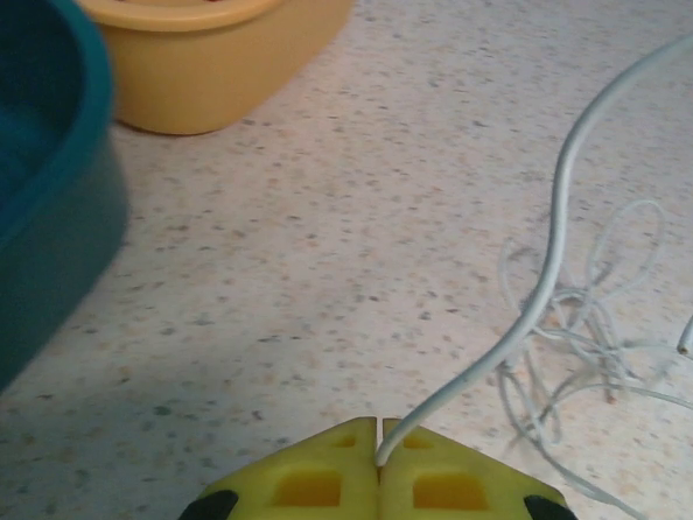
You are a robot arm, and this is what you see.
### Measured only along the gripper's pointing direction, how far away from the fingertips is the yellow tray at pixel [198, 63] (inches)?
3.6 inches

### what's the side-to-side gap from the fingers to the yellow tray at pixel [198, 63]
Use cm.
5.9 centimetres left

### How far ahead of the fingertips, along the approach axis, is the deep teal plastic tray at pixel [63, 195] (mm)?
27 millimetres

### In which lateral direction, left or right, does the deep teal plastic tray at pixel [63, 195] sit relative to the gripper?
Left

